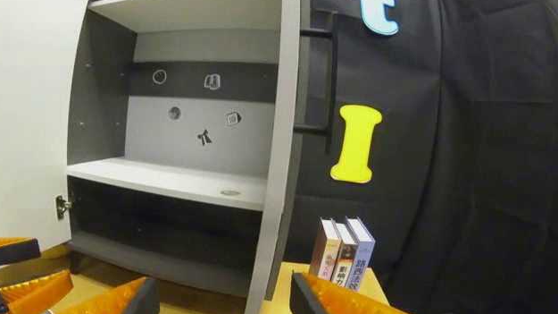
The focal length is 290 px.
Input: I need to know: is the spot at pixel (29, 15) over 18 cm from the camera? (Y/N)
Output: Y
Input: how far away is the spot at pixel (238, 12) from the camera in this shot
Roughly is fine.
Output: Close to 58 cm.
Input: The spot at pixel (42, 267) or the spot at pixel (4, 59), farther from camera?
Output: I think the spot at pixel (42, 267).
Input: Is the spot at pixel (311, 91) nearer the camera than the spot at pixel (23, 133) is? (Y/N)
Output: N
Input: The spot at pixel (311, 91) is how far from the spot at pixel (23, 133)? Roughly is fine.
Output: It's about 91 cm.
